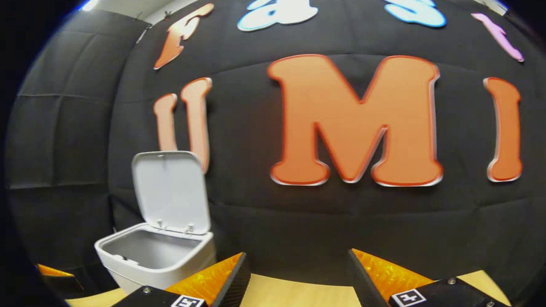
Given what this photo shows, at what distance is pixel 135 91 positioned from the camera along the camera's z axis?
643 mm

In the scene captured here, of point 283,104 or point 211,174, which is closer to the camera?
point 283,104

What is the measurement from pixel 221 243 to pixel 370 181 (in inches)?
18.34

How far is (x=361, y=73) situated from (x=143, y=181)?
22.69 inches

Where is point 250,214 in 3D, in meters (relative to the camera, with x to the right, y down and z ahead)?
(-0.059, 0.175, 0.474)

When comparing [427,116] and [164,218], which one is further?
[164,218]

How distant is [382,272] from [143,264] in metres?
0.64

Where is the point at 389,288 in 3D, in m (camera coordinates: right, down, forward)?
(0.061, 0.082, 0.067)

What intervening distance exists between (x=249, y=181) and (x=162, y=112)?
0.41 m

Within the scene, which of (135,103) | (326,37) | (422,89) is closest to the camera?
(422,89)

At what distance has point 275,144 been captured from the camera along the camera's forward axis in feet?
1.42

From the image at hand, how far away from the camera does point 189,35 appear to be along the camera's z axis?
1.751ft

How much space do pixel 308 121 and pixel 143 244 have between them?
1.923 ft

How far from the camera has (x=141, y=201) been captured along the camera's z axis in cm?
42.2

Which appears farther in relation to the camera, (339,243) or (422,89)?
(339,243)

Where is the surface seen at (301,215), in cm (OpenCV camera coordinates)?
(6.4, 16.1, 42.7)

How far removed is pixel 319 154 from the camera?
0.40 metres

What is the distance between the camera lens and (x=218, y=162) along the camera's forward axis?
0.49 m

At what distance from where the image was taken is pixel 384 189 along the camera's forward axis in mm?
356

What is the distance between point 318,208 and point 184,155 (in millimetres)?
325

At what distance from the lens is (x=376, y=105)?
13.47 inches

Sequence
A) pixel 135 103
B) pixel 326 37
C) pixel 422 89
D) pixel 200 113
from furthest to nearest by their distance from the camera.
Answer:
pixel 135 103, pixel 200 113, pixel 326 37, pixel 422 89

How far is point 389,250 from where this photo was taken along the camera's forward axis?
0.36 metres
